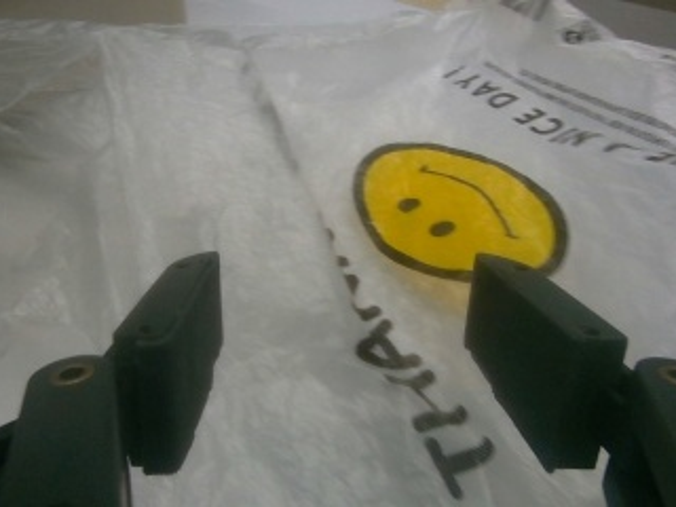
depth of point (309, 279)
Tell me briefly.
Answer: That's 8.5 inches.
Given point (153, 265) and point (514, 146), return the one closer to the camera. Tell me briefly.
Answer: Point (153, 265) is nearer the lens.
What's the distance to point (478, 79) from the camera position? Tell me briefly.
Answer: Somewhere near 13.5 inches.
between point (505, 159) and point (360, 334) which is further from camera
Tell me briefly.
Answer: point (505, 159)
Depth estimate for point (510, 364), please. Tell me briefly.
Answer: It's roughly 3.5 inches from the lens.
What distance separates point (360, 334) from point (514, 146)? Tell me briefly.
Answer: It's about 6.7 inches.
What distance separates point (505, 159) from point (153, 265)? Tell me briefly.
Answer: About 8.4 inches, straight-line.
